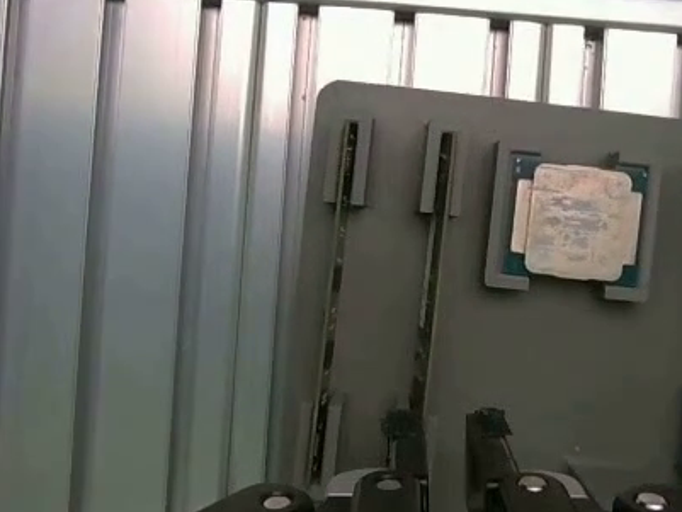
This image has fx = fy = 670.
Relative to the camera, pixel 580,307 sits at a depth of 10.4 inches.
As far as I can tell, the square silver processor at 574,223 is 9.8 inches from the camera.
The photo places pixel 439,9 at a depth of 10.6 inches.
